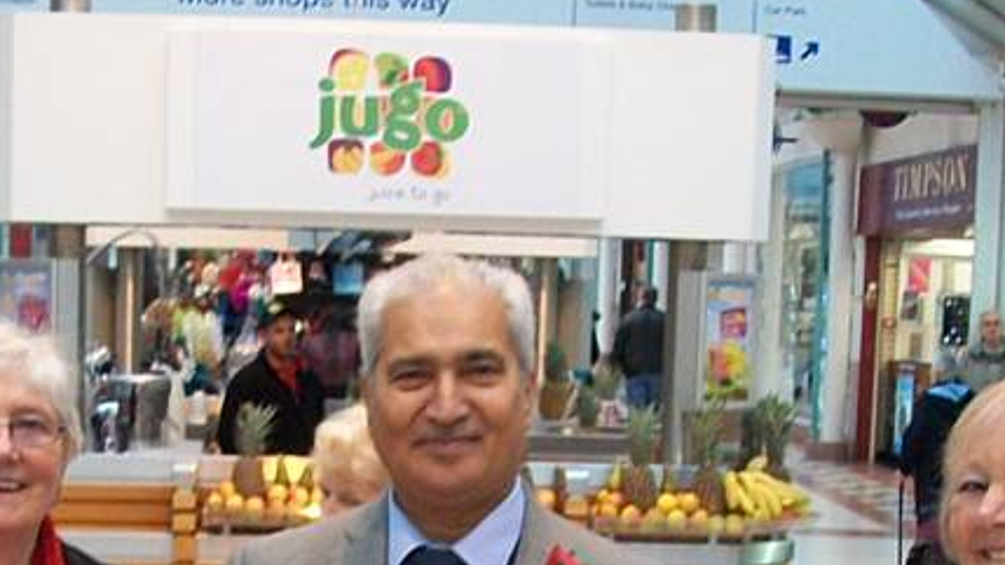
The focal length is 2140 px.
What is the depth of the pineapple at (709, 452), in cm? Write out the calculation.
Endpoints: (711, 405), (710, 513)
Physical size ≈ 36.9 cm
Size in the image = sqrt((711 - 710)^2 + (513 - 405)^2) = 108 px
Depth = focal length * physical size / size in the image = 2140 * 36.9 / 108 = 731.2 cm
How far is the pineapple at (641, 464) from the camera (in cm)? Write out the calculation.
Endpoints: (645, 408), (639, 508)
Physical size ≈ 34.1 cm
Size in the image = sqrt((645 - 639)^2 + (508 - 408)^2) = 100 px
Depth = focal length * physical size / size in the image = 2140 * 34.1 / 100 = 729.7 cm
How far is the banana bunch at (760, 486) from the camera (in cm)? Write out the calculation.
Endpoints: (723, 496), (808, 496)
Physical size ≈ 28.7 cm
Size in the image = 808 - 723 = 85 px
Depth = focal length * physical size / size in the image = 2140 * 28.7 / 85 = 722.6 cm
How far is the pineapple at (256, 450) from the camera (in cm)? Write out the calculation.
Endpoints: (256, 404), (247, 496)
Physical size ≈ 31.2 cm
Size in the image = sqrt((256 - 247)^2 + (496 - 404)^2) = 92 px
Depth = focal length * physical size / size in the image = 2140 * 31.2 / 92 = 725.7 cm
